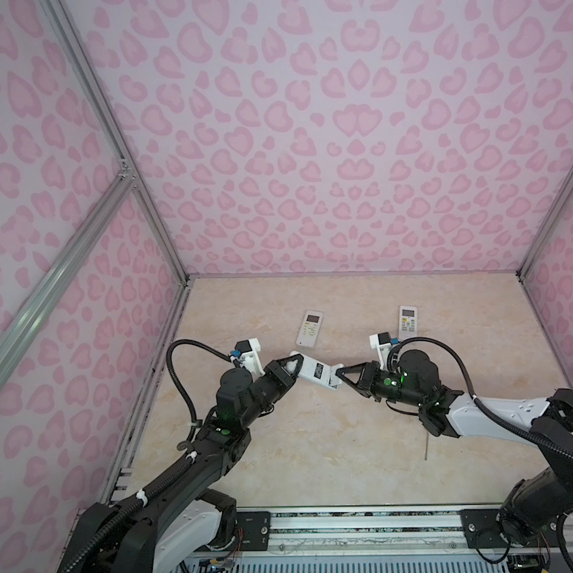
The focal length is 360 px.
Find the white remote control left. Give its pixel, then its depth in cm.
(310, 327), 106.8 cm
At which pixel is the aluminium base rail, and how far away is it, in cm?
(345, 531), 75.9 cm
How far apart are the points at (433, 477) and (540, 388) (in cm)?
39.5
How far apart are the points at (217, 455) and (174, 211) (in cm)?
76.6
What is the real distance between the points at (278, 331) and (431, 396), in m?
0.548
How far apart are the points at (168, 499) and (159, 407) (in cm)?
52.6
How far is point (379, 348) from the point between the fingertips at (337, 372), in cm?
11.0
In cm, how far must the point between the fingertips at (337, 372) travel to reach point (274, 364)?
15.5
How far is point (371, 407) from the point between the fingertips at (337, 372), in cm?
18.4
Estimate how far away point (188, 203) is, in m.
1.042
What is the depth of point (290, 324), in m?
1.094
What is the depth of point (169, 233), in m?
1.119
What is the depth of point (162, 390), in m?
0.962
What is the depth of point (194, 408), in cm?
68.5
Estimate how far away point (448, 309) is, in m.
1.140
